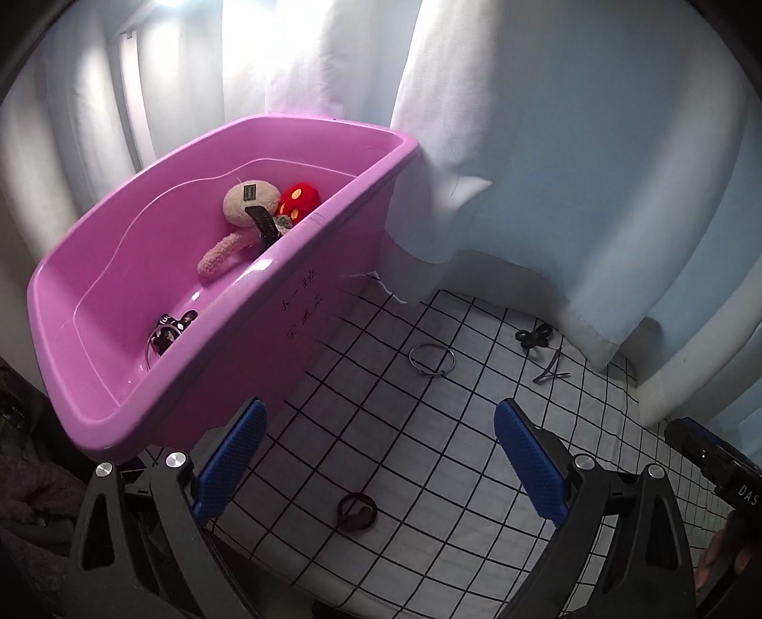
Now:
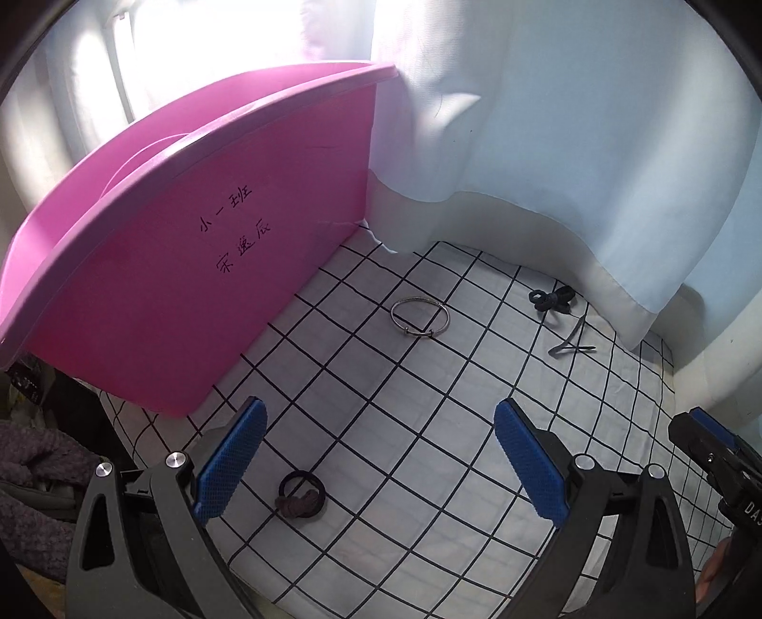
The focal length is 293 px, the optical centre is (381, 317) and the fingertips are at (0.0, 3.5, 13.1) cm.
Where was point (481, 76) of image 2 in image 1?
[495, 163]
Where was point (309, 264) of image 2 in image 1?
[335, 316]
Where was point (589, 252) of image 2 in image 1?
[565, 298]
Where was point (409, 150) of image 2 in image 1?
[425, 221]
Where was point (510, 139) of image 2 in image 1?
[507, 207]
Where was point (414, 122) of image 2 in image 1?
[431, 196]
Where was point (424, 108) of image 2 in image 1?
[441, 185]
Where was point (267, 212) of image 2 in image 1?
[323, 286]
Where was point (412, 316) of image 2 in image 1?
[426, 359]
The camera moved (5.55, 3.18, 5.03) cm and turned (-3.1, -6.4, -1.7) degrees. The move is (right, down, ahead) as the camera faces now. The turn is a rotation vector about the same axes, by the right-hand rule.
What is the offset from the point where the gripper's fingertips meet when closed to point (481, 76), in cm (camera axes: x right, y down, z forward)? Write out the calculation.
Same point in image 1: (495, 163)
Lens distortion: too large to triangulate
Estimated depth ≈ 15.1 cm
Right of the camera ≈ 7.4 cm
Down from the camera ≈ -17.8 cm
From the fingertips = (right, down, depth) - fingertips = (7.4, -17.8, 15.1) - (0.0, 3.5, 13.1) = (7.4, -21.3, 2.0) cm
Between the fingers? no
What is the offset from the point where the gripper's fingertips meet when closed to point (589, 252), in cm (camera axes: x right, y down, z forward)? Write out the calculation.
Same point in image 1: (565, 298)
Lens distortion: too large to triangulate
Estimated depth ≈ 23.4 cm
Right of the camera ≈ 20.9 cm
Down from the camera ≈ -6.5 cm
From the fingertips = (right, down, depth) - fingertips = (20.9, -6.5, 23.4) - (0.0, 3.5, 13.1) = (20.9, -10.0, 10.3) cm
Between the fingers? no
